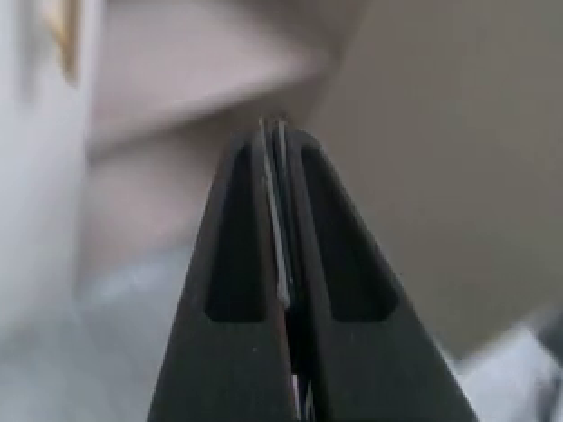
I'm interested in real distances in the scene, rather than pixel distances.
What's the length of the vector from the point at 420,98 to the point at 449,225? about 171 mm
How much distance separates the camera from the point at 386,53? about 717 mm
I want to know how far the point at 420,98 is from the camera. about 718 mm
Which is further into the scene, the point at 420,64 or the point at 366,158? the point at 366,158
